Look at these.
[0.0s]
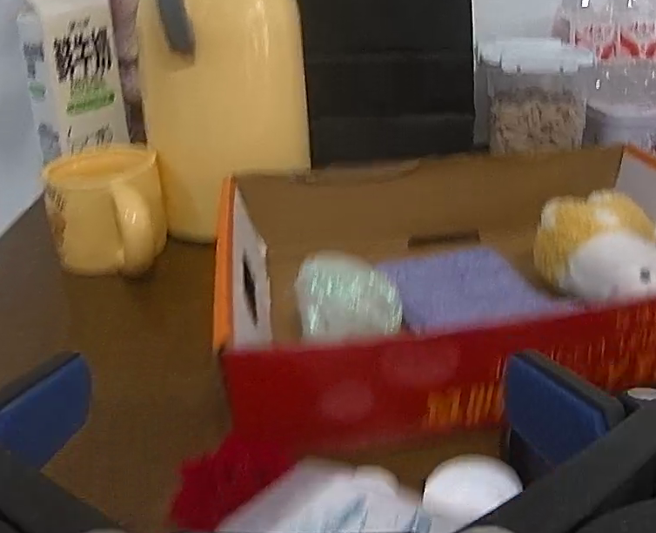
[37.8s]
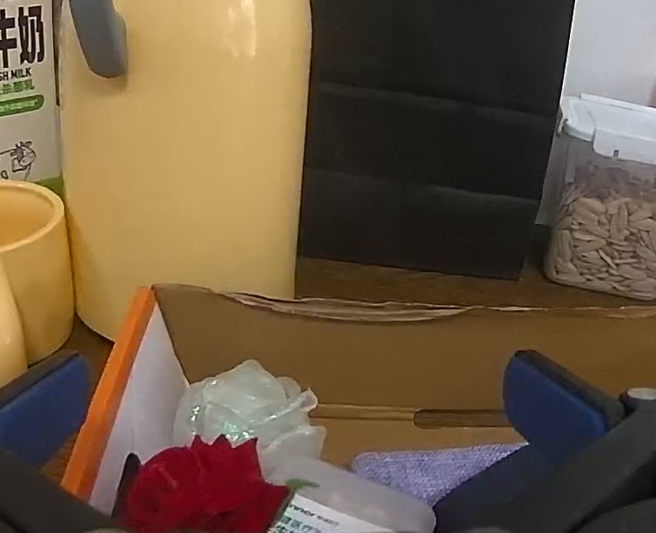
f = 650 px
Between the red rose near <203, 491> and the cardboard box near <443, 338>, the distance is 0.152 meters.
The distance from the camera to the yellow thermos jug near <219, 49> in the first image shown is 0.465 meters.
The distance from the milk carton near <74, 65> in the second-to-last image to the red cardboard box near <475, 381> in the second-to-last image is 0.456 meters.
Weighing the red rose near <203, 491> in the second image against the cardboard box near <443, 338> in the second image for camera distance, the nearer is the red rose.
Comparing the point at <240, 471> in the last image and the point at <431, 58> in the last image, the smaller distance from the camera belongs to the point at <240, 471> in the last image.
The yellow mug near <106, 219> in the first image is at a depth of 0.463 meters.
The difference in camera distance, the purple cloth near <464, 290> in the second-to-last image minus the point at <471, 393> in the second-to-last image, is 0.139 meters.
